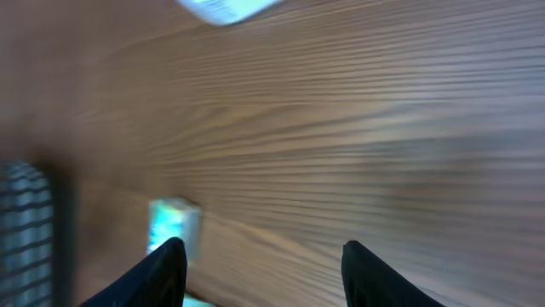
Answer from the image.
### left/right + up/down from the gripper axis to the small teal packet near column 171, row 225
0.109 meters to the left, 0.128 meters down

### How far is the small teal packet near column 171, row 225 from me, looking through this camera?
about 0.303 meters

